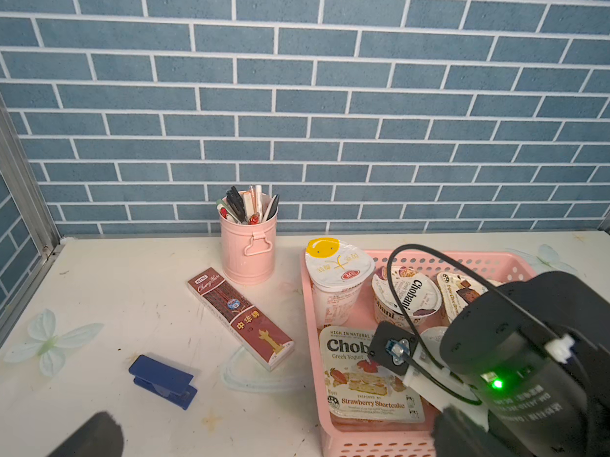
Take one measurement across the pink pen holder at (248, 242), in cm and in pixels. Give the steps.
Physical size: about 8.5 cm
Edges: (222, 252), (274, 249)
Apparent size = sqrt((274 - 222)^2 + (252 - 249)^2) = 52 px
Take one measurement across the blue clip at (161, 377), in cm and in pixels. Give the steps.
Physical size: about 8.4 cm
Edges: (132, 363), (194, 395)
Apparent size = sqrt((194 - 132)^2 + (395 - 363)^2) = 70 px
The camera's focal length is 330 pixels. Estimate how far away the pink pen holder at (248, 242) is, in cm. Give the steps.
Depth = focal length * physical size / apparent size = 330 * 8.5 / 52 = 53.9 cm
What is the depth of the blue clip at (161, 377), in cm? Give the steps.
Depth = focal length * physical size / apparent size = 330 * 8.4 / 70 = 39.6 cm
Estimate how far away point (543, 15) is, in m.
0.493
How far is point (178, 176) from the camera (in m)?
0.610
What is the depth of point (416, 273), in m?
0.492
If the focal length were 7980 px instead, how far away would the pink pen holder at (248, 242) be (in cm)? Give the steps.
Depth = focal length * physical size / apparent size = 7980 * 8.5 / 52 = 1304.4 cm
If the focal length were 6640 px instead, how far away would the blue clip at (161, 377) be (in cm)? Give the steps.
Depth = focal length * physical size / apparent size = 6640 * 8.4 / 70 = 796.8 cm
